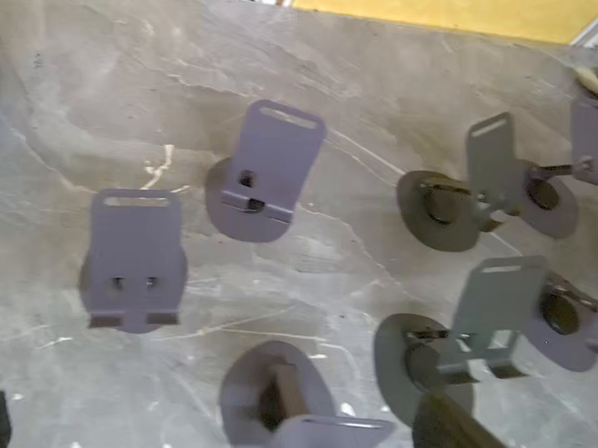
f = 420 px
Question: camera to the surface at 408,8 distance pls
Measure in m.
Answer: 0.586 m

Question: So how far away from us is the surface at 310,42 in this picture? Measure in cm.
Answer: 50.0 cm

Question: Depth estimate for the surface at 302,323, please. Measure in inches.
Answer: 14.0 in

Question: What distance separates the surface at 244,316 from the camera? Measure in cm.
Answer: 33.9 cm

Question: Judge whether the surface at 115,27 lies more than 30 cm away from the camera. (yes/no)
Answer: yes

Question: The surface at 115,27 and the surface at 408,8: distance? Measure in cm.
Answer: 38.9 cm

